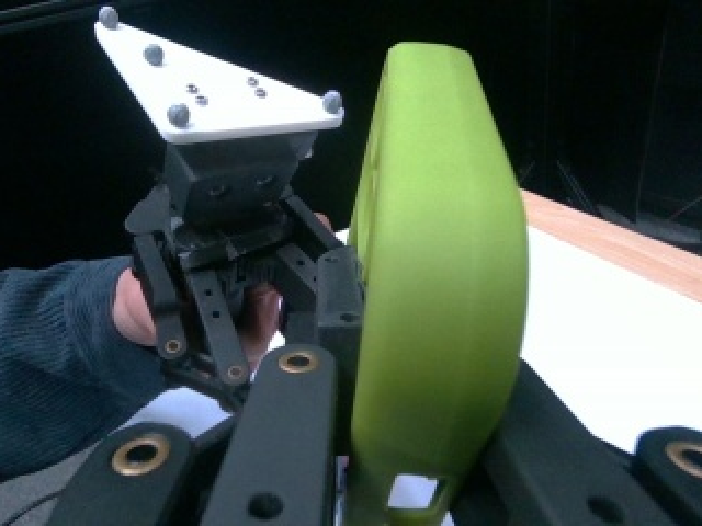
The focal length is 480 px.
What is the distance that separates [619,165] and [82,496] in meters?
1.705

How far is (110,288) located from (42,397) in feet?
0.284

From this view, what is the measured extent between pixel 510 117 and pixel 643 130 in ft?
1.211

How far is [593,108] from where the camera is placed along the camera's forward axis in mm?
1459

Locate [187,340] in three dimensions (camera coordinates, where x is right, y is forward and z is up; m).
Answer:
(-0.056, 0.159, -0.026)

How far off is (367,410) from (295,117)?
0.130 m

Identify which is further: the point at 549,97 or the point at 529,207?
the point at 549,97

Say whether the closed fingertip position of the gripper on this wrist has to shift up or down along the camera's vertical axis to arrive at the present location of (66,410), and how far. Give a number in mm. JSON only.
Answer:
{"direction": "down", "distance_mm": 83}

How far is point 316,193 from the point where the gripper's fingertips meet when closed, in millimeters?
1239

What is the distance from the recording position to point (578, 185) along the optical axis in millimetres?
1572

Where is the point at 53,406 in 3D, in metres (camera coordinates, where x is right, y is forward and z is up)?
(-0.176, 0.269, -0.085)

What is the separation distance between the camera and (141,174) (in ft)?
3.045

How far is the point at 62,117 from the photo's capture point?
2.730 ft

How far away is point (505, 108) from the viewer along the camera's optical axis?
1.534 meters

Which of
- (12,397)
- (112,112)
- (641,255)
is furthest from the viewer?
(112,112)

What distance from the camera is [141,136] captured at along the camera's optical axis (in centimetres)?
90.0

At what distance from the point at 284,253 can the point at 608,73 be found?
1.487 m

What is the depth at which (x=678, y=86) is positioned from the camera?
134.3cm

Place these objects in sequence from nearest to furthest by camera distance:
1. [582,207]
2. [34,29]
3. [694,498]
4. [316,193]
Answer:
1. [694,498]
2. [34,29]
3. [316,193]
4. [582,207]

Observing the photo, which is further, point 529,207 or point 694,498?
point 529,207

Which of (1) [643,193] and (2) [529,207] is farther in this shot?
(1) [643,193]

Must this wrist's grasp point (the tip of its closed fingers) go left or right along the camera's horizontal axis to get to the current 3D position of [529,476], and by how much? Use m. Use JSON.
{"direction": "right", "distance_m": 0.020}

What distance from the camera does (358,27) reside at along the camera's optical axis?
1.191 meters

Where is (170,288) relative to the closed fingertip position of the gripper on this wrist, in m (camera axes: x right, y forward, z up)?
(-0.066, 0.054, -0.003)

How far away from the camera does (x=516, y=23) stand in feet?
4.646

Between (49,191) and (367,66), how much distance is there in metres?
0.817

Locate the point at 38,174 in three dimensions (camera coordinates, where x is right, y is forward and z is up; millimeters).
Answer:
(-587, 853, 167)
